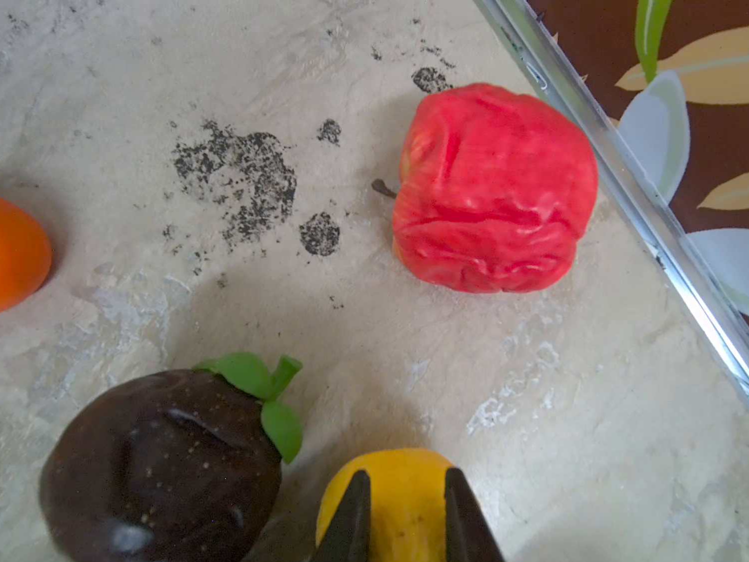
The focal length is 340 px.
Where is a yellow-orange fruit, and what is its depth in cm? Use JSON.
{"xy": [403, 530], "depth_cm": 8.6}
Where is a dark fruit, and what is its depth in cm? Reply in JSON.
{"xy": [156, 467], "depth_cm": 8.3}
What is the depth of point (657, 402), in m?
0.166
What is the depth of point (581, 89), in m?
0.246
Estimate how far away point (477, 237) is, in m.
0.106
